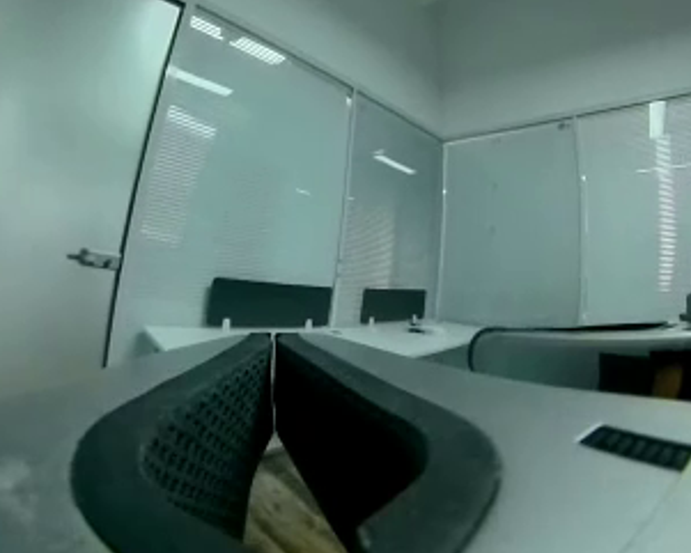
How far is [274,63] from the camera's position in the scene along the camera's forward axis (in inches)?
66.07

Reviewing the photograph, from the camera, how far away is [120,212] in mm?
1261

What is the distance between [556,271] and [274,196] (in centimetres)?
211.8

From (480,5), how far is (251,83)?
2587 mm

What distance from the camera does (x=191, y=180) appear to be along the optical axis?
146.0 centimetres

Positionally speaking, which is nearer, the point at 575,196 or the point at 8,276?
the point at 8,276

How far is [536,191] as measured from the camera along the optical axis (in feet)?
8.596

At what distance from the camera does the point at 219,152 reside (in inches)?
60.52

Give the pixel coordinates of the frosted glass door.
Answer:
(42, 248)

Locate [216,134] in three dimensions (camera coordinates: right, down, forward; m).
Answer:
(-0.618, -0.677, 1.506)

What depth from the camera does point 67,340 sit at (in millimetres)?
1196

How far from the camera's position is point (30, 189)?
0.974 meters

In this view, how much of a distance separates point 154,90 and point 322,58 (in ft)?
3.756

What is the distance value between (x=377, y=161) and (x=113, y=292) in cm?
188.9

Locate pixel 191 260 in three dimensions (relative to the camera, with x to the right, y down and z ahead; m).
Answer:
(-0.708, -0.049, 1.537)

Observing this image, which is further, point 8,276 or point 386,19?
point 386,19

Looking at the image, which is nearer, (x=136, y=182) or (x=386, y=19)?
(x=136, y=182)

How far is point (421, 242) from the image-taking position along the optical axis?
2.931 meters
